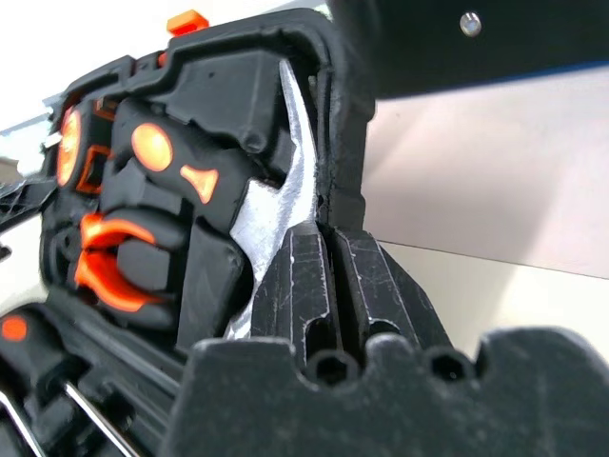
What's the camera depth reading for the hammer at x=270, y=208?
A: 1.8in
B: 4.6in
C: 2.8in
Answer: B: 4.6in
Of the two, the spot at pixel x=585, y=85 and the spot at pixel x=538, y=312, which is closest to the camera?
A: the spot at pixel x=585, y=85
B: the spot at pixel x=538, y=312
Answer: B: the spot at pixel x=538, y=312
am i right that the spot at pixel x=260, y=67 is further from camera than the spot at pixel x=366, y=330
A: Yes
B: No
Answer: A: Yes
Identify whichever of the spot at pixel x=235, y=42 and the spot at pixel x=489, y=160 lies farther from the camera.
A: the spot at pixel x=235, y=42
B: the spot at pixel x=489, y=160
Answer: B: the spot at pixel x=489, y=160
